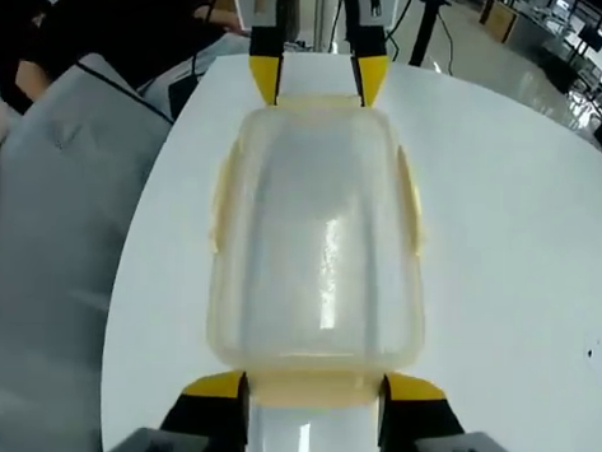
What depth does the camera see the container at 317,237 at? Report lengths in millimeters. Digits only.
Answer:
138
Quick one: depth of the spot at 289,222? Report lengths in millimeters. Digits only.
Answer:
142
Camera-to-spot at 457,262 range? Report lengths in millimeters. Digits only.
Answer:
231
